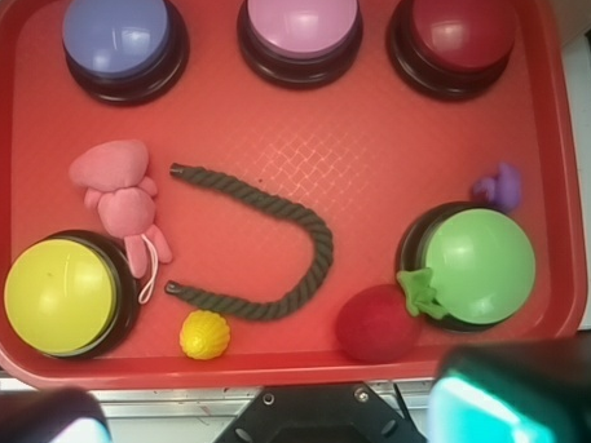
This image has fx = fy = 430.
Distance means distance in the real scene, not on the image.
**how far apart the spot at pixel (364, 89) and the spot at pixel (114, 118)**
18.1 centimeters

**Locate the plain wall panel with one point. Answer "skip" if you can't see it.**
skip

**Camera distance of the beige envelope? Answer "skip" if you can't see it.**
skip

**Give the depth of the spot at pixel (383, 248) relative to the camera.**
29.8 centimeters

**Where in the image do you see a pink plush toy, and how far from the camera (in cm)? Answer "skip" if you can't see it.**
(120, 199), 26.6 centimeters

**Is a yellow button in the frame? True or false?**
True

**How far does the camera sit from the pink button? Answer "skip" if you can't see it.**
28.3 centimeters

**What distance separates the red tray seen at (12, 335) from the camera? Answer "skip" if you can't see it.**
26.7 centimeters

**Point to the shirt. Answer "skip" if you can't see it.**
skip

